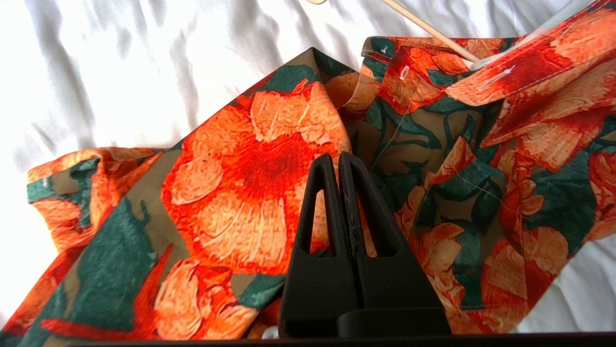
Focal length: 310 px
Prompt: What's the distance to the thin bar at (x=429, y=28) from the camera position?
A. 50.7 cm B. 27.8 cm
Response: B

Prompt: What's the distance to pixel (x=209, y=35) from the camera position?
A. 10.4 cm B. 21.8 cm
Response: B

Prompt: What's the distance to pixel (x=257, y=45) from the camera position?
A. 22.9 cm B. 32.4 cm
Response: A

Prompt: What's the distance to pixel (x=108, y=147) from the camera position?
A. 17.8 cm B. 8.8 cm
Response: A

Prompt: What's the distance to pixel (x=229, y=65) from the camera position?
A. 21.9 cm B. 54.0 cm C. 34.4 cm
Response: A

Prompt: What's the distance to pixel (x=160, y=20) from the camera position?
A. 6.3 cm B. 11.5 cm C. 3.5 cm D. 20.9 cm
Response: D

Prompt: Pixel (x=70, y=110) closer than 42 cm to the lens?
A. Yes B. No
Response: A

